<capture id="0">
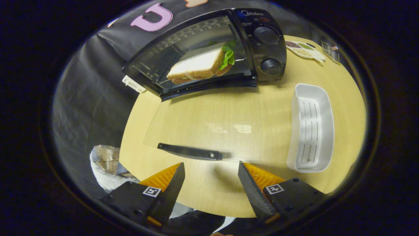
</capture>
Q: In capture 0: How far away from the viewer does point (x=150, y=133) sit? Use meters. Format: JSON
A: {"result_m": 0.329}
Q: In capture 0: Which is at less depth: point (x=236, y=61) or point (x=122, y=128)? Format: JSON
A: {"result": "point (x=236, y=61)"}
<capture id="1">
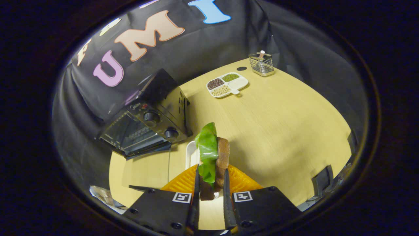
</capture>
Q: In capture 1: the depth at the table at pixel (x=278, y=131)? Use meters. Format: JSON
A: {"result_m": 0.223}
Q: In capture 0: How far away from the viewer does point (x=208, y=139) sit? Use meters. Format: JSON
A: {"result_m": 0.228}
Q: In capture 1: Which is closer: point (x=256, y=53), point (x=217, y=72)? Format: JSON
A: {"result": "point (x=256, y=53)"}
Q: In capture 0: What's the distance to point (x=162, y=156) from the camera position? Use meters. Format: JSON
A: {"result_m": 0.271}
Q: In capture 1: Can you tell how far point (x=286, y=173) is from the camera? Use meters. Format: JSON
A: {"result_m": 0.158}
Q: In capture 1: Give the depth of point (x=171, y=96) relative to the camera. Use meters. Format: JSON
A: {"result_m": 0.294}
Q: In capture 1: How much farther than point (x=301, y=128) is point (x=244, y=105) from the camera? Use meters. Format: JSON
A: {"result_m": 0.110}
